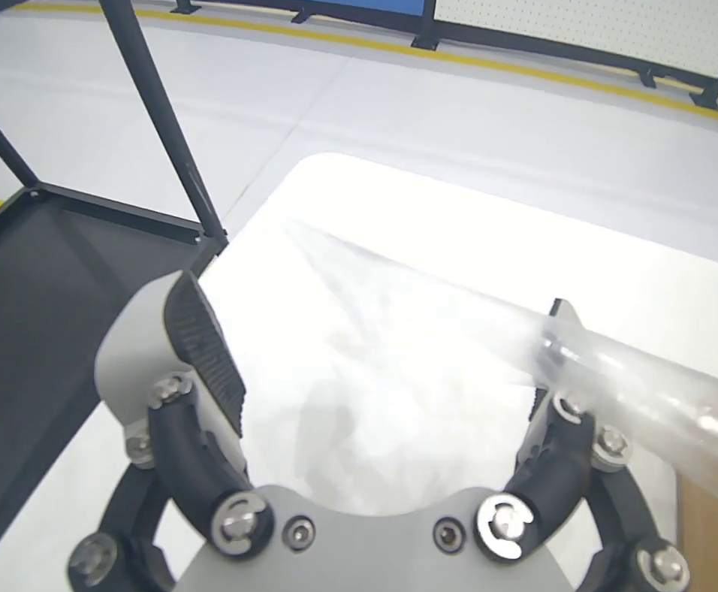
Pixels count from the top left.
Which object has the greater depth, the point at (44,307) or the desk near (485,225)? The point at (44,307).
For my depth test, please say which of the point at (139,109) and the point at (267,333) is the farther object. The point at (139,109).
Compute the depth of the point at (414,338) in camera coordinates. Roughly is fine. Spell it out. Nine inches.
please estimate depth for the point at (253,164)
Roughly is fine. Spell it out. Forty-nine inches.
